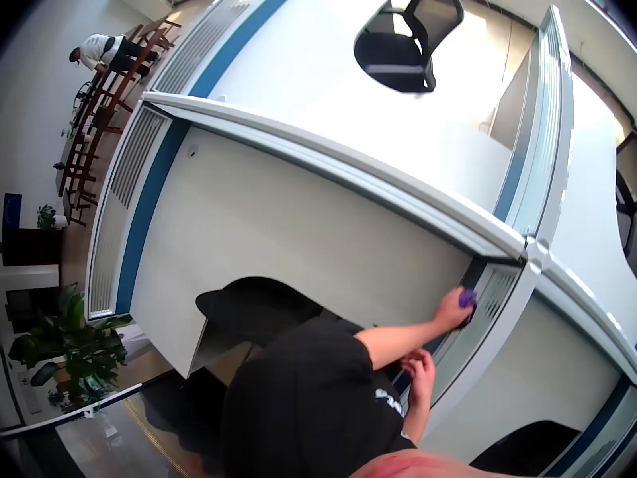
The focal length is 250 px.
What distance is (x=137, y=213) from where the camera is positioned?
1047 mm

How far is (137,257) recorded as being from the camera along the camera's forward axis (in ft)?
3.763

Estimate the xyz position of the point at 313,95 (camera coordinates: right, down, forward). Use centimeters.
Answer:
(-3.6, -87.5, 130.8)

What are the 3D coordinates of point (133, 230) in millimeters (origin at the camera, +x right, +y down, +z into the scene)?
(-1024, -58, 1064)

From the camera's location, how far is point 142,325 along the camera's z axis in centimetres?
133.4

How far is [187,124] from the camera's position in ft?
3.666

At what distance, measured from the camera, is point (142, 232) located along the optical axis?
3.694 feet

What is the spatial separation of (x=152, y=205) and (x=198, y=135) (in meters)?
0.458

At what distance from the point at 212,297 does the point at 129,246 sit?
0.644 meters

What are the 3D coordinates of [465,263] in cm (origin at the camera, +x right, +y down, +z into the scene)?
(48.5, 7.7, 70.4)

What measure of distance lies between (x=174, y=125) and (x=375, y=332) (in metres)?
1.324

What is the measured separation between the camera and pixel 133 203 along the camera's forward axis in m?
1.033

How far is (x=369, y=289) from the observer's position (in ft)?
2.655

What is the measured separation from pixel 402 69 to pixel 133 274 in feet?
6.014

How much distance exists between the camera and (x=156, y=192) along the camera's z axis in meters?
1.116

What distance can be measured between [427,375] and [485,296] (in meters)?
0.284

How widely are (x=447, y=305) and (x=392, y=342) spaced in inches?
8.52

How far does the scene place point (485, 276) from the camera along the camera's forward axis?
56.3 centimetres
